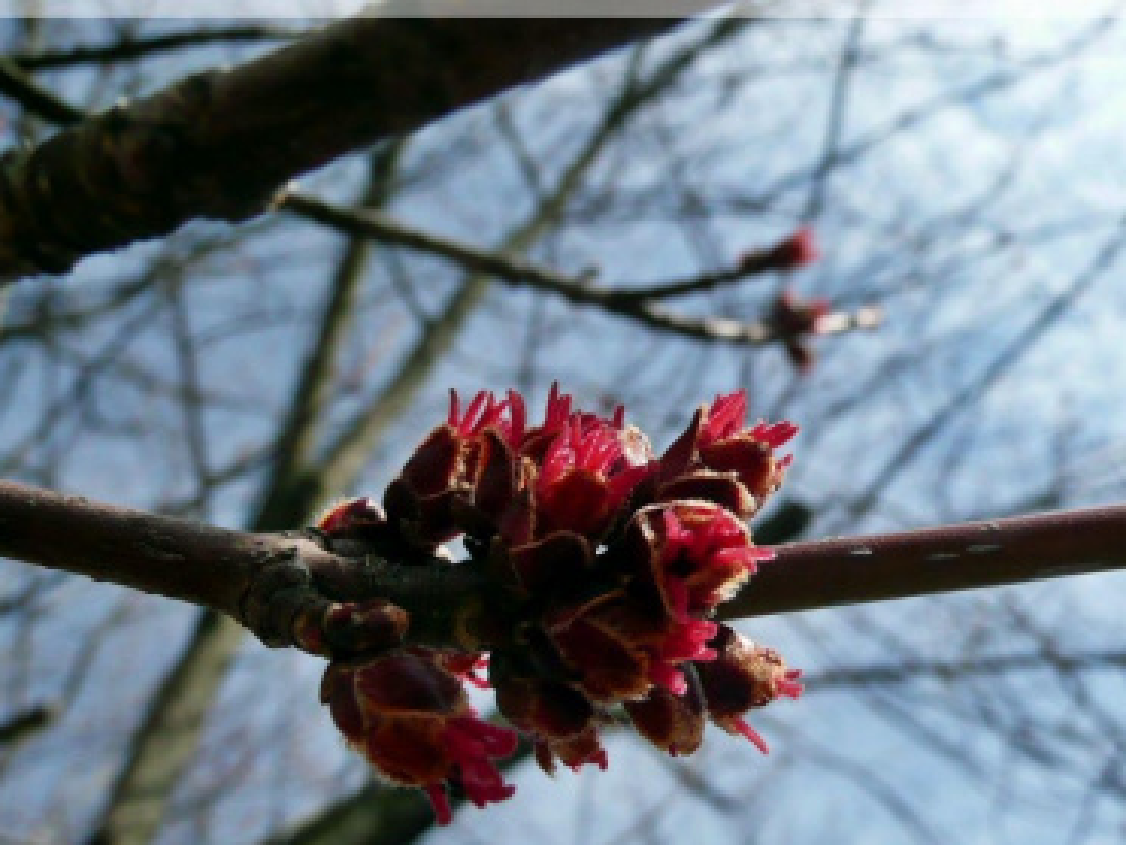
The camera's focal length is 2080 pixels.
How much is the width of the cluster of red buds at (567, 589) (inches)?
0.9

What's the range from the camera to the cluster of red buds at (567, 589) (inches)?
3.5

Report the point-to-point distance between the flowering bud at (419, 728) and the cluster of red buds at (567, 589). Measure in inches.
0.3

